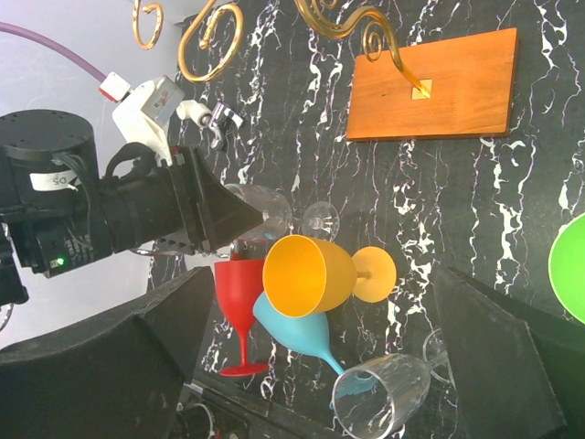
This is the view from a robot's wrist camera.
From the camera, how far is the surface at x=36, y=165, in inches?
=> 10.4 in.
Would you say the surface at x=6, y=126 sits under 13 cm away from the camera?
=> No.
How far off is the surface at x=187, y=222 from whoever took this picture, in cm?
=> 36.1 cm.
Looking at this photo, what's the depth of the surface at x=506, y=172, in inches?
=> 16.9 in.
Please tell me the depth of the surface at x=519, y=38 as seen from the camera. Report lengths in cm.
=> 43.5 cm.
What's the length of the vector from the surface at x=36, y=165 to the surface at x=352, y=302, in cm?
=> 40.1 cm.
